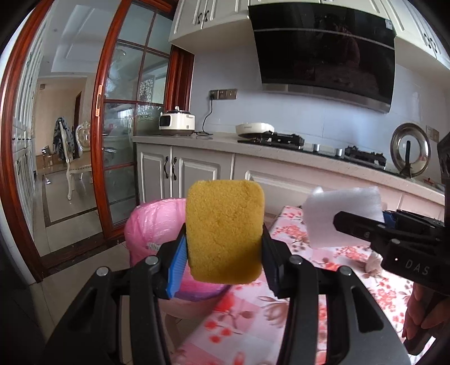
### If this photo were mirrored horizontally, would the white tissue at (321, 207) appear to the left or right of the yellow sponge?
left

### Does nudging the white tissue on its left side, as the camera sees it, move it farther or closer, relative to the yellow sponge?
farther

